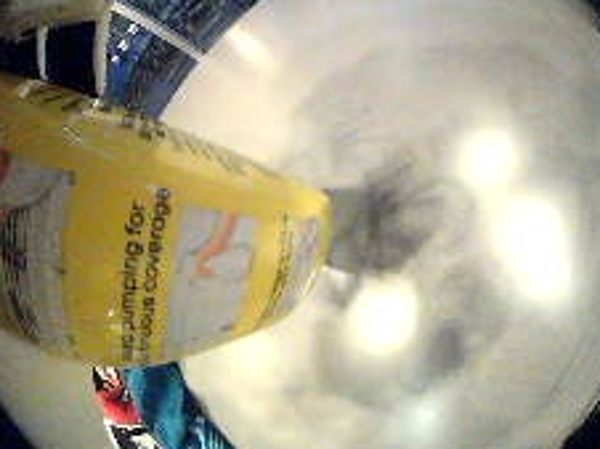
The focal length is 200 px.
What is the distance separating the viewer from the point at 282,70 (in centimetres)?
20.5

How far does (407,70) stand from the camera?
0.420 feet

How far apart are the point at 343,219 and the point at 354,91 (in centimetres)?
11.7

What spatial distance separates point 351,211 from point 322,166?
0.047 meters

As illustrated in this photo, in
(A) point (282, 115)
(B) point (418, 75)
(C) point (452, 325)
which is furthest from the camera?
(A) point (282, 115)

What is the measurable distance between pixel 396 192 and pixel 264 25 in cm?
38.9

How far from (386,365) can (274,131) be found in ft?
0.756

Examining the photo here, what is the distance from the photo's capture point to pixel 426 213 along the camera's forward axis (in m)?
0.118

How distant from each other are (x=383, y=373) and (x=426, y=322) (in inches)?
1.89

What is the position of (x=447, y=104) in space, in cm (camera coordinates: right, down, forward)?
(11.3, -8.7, 11.1)

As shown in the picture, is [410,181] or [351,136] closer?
[410,181]

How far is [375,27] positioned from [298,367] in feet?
1.140

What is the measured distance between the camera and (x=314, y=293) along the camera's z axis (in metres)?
0.154

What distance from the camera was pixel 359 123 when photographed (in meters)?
0.148

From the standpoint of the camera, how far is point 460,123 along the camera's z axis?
0.107 metres

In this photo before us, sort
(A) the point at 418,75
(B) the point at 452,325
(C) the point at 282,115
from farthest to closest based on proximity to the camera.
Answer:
(C) the point at 282,115, (A) the point at 418,75, (B) the point at 452,325

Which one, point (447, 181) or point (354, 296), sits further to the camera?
point (354, 296)

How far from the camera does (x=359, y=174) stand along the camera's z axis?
0.145 meters

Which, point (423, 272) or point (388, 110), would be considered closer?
point (423, 272)

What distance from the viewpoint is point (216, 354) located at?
20.9 centimetres

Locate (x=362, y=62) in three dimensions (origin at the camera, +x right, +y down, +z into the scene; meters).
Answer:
(0.062, -0.156, 0.151)

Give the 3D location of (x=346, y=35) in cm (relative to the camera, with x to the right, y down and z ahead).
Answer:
(5.4, -21.3, 16.3)

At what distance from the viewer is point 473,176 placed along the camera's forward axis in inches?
4.01
